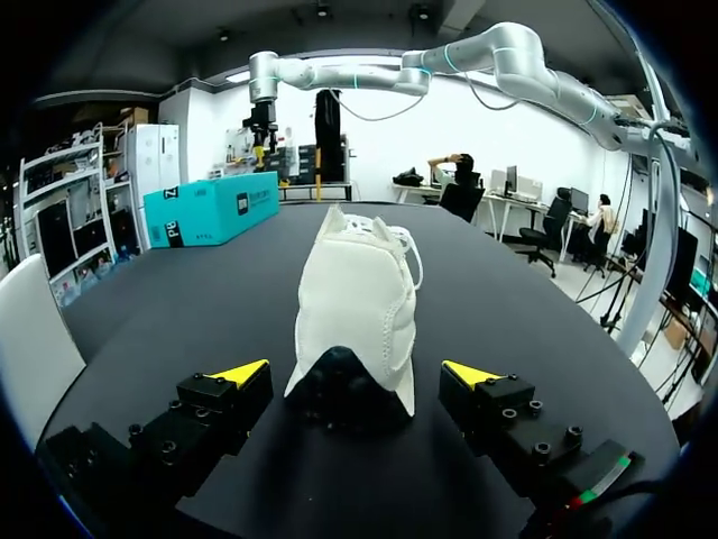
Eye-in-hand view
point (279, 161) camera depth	263 cm
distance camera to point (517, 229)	311 cm
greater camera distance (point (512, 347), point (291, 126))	point (291, 126)
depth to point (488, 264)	40 cm
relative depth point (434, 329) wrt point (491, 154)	-249 cm
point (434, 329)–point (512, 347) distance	9 cm
